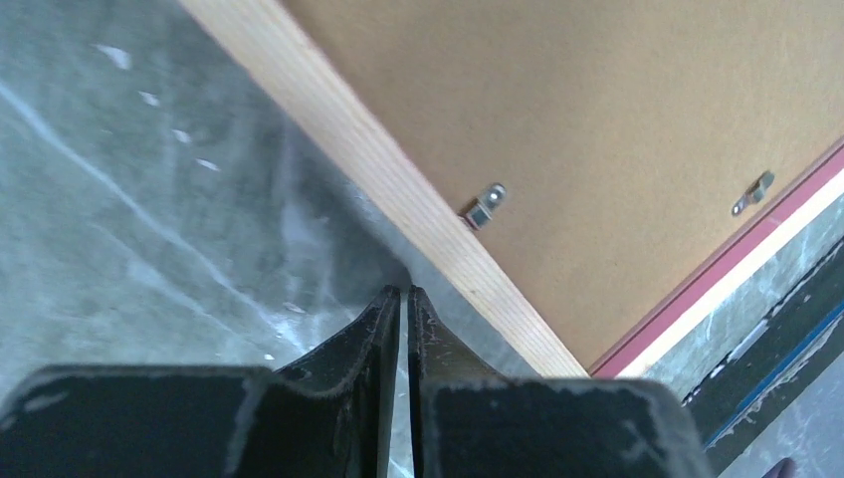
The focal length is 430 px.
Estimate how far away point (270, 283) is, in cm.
13.4
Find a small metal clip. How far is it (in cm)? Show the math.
Pixel: (476, 214)
Edge pixels: (467, 224), (504, 187)
Apparent span = √((504 - 467)² + (224 - 187)²) = 52 px
Physical span ≈ 1.8 cm
Depth = focal length · physical span / apparent span = 430 · 1.8 / 52 = 14.9 cm
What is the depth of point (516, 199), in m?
0.15
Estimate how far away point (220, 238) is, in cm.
12.3
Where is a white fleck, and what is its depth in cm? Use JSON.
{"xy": [121, 59], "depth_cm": 9.8}
